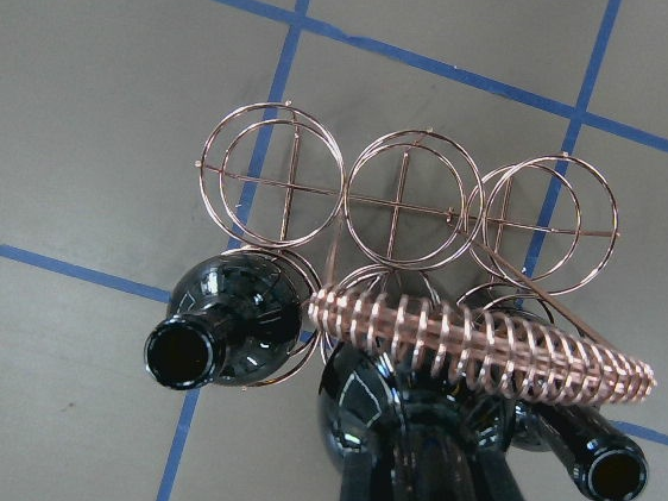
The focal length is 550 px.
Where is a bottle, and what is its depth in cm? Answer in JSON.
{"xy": [228, 331], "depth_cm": 21.5}
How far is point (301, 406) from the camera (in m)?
0.459
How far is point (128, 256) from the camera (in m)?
0.437
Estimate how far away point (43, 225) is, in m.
0.431
